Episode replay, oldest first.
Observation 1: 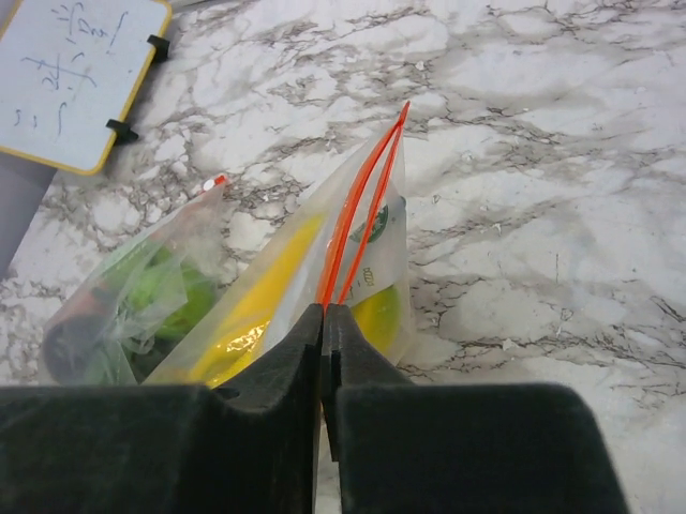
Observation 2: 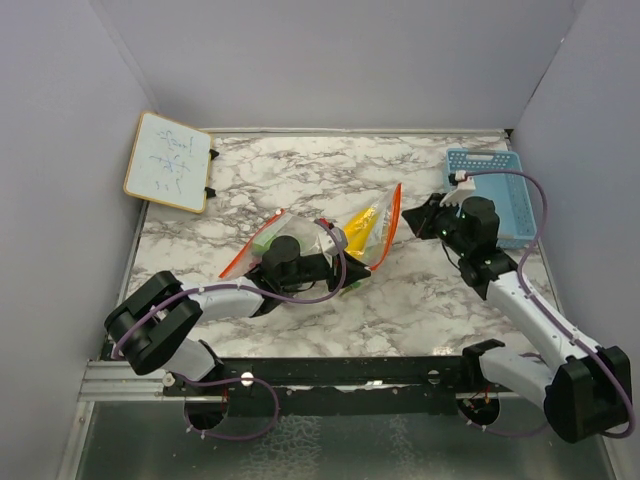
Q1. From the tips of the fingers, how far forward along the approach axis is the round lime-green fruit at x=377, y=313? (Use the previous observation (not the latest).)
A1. 4.0 cm

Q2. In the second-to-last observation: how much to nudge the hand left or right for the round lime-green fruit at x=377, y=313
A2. Right: 2.5 cm

